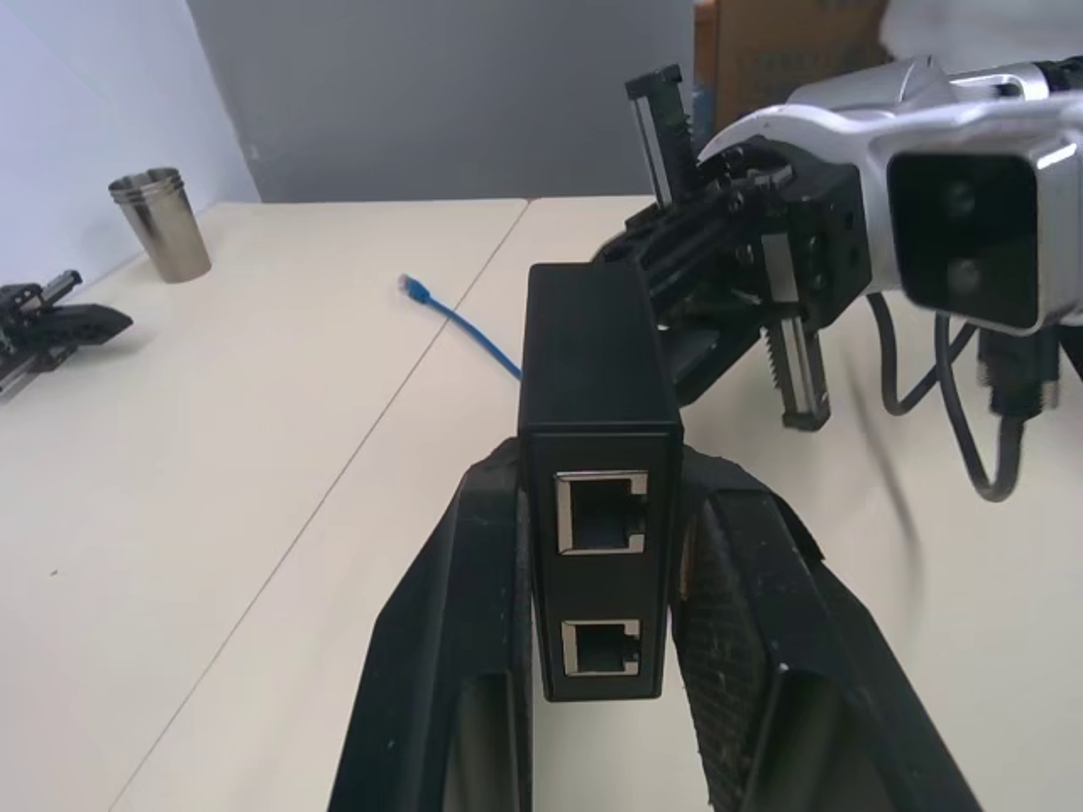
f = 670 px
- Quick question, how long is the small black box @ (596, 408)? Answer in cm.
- 7.3 centimetres
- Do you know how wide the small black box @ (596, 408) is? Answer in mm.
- 20 millimetres
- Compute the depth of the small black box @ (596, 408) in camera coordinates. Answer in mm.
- 84 millimetres
